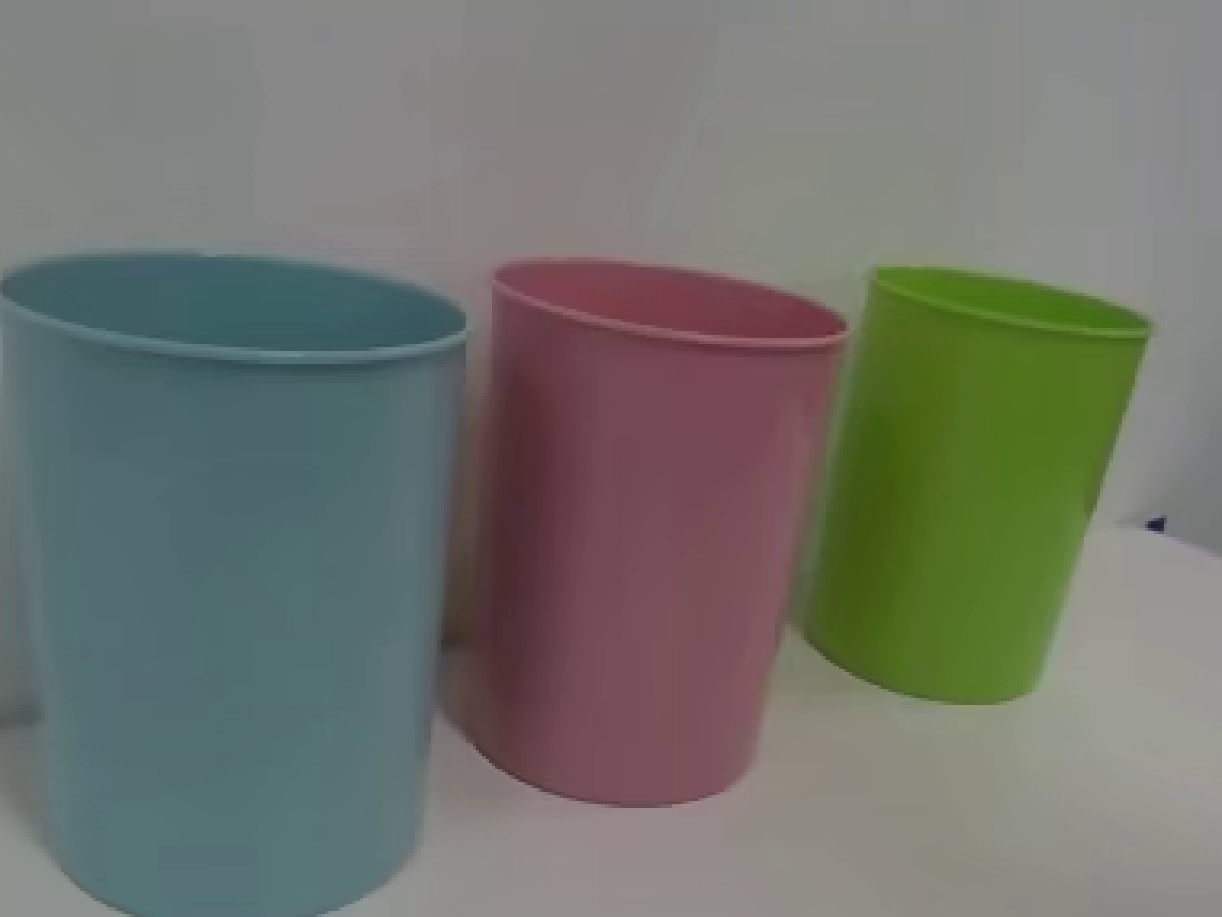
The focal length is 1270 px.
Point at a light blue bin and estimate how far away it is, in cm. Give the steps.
Location: (236, 545)
Edges: (30, 590), (442, 590)
Span in the image = 442 − 30 = 412 px
Actual span ≈ 14.4 cm
Distance from the camera = focal length × actual span ÷ span in the image = 1270 × 14.4 ÷ 412 = 44.4 cm
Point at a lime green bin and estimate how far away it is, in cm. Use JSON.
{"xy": [969, 464], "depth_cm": 68.5}
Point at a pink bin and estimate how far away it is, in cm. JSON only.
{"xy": [641, 506], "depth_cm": 53.3}
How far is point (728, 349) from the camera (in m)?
0.506
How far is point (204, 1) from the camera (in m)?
0.501
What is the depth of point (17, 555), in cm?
55.4
